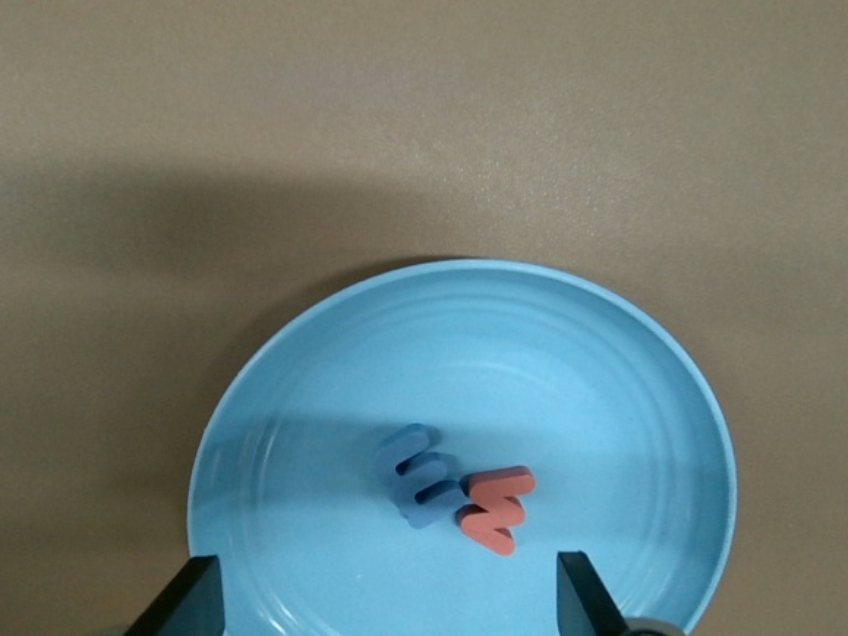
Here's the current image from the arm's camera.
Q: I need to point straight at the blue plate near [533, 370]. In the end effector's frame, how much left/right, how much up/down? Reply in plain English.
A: Go 5.0 cm right and 4.8 cm up.
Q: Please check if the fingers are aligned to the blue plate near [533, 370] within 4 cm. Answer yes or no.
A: no
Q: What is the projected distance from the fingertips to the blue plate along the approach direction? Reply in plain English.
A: 5.0 cm.
